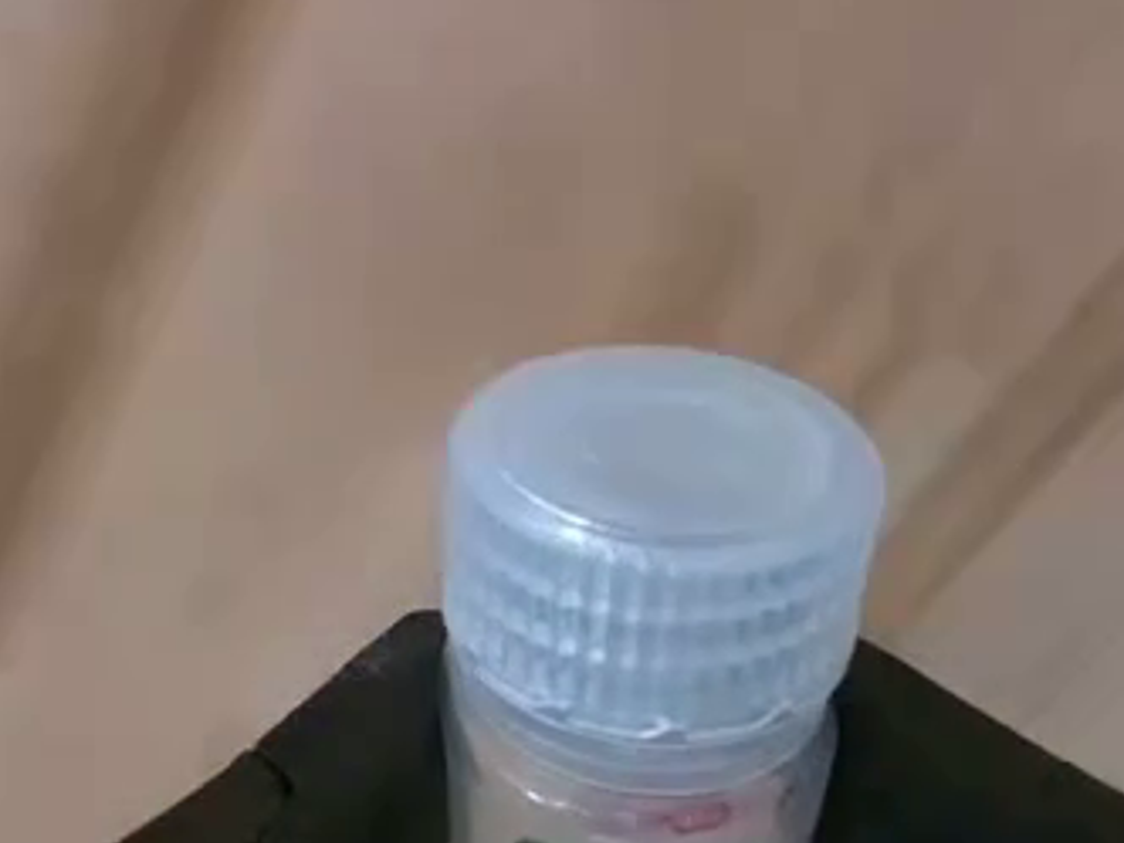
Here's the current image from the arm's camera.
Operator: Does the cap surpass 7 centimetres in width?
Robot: no
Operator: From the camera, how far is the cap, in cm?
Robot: 7 centimetres
